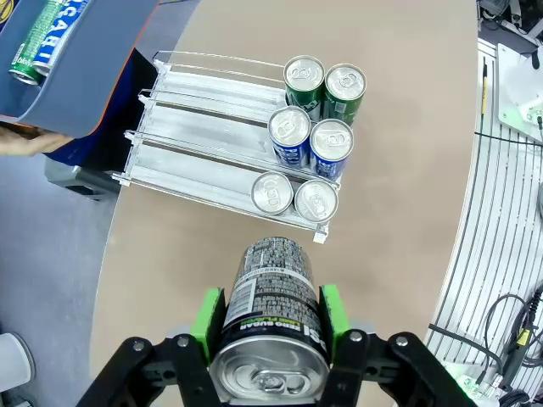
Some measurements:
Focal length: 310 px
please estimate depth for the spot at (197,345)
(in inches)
4.1 inches
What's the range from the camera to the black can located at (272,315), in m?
0.113 metres
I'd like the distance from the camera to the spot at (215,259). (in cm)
49.5 centimetres
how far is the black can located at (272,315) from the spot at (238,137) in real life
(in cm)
42.2 centimetres
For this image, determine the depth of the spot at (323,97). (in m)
0.393 metres
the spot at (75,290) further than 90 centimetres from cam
Yes
